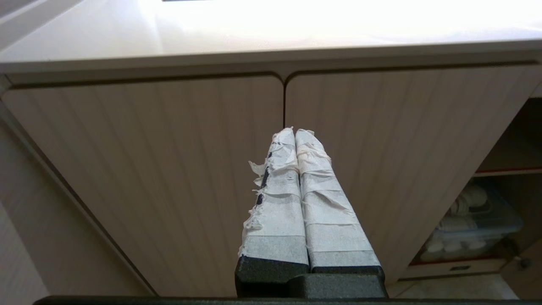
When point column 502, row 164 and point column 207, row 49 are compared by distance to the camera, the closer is point column 207, row 49.
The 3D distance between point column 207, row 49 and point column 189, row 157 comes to 20.2 cm.
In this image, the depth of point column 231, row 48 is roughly 38.5 cm.
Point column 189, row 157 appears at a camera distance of 50.3 cm.
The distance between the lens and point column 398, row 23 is 44.7 cm.
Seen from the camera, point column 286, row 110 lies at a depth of 44.6 cm.
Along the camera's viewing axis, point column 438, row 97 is 44.9 cm out.
